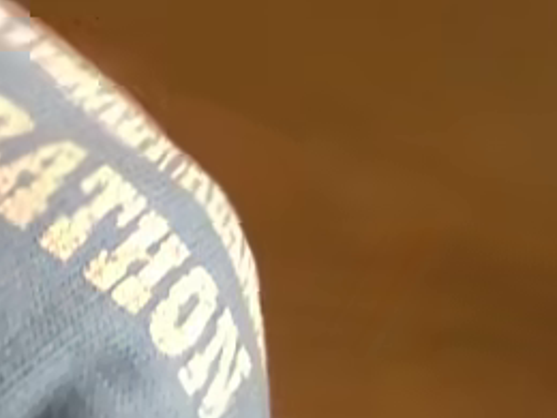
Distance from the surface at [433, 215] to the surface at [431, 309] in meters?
0.100
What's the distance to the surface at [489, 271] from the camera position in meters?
0.672
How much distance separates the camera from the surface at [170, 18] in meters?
0.481
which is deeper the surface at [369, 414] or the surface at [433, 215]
surface at [433, 215]
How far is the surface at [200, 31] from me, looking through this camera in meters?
0.497
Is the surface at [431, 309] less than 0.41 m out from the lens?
No.
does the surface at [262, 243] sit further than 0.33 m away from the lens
Yes.
